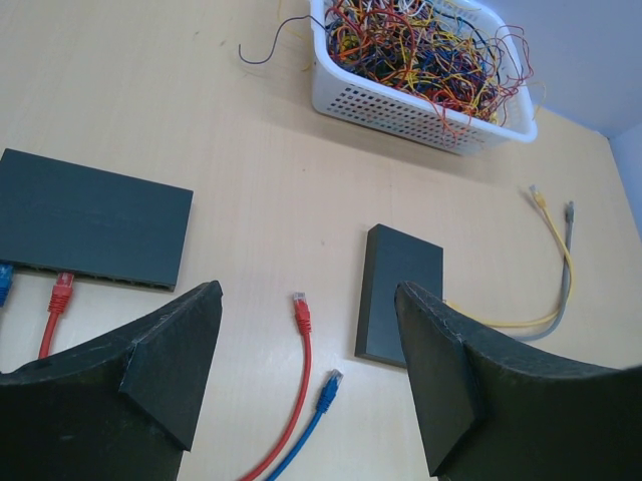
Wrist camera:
- Which is the more distant of the surface at [346, 385] and the surface at [4, 352]? Tell me briefly.
- The surface at [346, 385] is farther.
- Distance between the surface at [417, 51] and the surface at [346, 385] please
(Unit: mm) Tell me briefly.
- Roughly 429 millimeters in a straight line.
- Next: the surface at [419, 461] or the surface at [490, 303], which is closer to the camera? Tell me briefly.
- The surface at [419, 461] sits closer.
- Compute the depth of the surface at [523, 176] in camera coordinates. (Unit: mm) Tell me briefly.
- Depth: 670 millimeters.
- From the camera's point of view, is the surface at [417, 51] more than 400 millimeters away? Yes or no?
- yes
